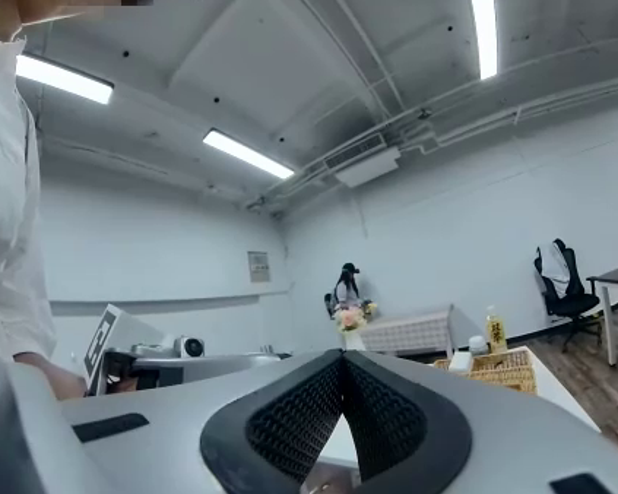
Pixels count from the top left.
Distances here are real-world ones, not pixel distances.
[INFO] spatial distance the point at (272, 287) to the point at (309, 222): 1.34m
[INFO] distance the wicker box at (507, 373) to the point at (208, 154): 3.48m
